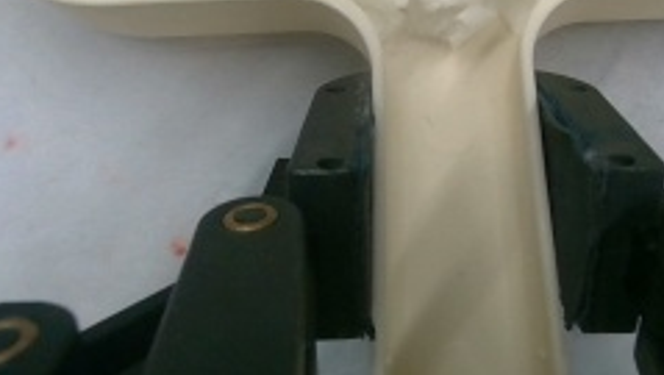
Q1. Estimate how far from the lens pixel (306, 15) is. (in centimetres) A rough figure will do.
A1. 9 cm

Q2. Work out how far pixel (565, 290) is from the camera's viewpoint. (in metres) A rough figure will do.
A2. 0.08 m

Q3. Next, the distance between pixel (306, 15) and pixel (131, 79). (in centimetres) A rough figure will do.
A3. 5 cm

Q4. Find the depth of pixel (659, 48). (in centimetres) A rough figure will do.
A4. 11 cm

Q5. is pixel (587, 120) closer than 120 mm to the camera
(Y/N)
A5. Y

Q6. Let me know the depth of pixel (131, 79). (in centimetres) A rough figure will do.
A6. 13 cm

